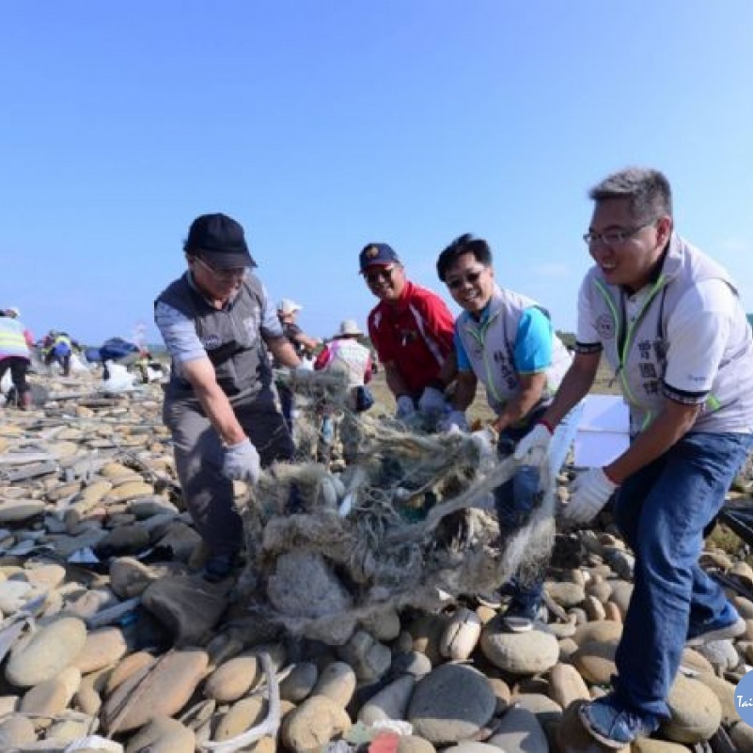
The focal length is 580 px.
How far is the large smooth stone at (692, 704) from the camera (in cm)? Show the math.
Edges: (681, 673), (681, 743)
Physical size ~ 24.9 cm
Size in the image = 743 - 673 = 70 px
Distance = focal length * physical size / size in the image = 580 * 24.9 / 70 = 206.3 cm
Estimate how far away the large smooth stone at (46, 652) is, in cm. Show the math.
Edges: (6, 679), (86, 624)
Physical size ~ 35.4 cm
Size in the image = sqrt((86 - 6)**2 + (679 - 624)**2) = 97 px
Distance = focal length * physical size / size in the image = 580 * 35.4 / 97 = 211.7 cm
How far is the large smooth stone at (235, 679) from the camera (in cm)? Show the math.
Edges: (206, 697), (258, 659)
Physical size ~ 23.6 cm
Size in the image = sqrt((258 - 206)**2 + (697 - 659)**2) = 64 px
Distance = focal length * physical size / size in the image = 580 * 23.6 / 64 = 213.9 cm
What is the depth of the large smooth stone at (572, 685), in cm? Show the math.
Edges: (556, 664), (574, 702)
Physical size ~ 16.2 cm
Size in the image = sqrt((574 - 556)**2 + (702 - 664)**2) = 42 px
Distance = focal length * physical size / size in the image = 580 * 16.2 / 42 = 223.7 cm
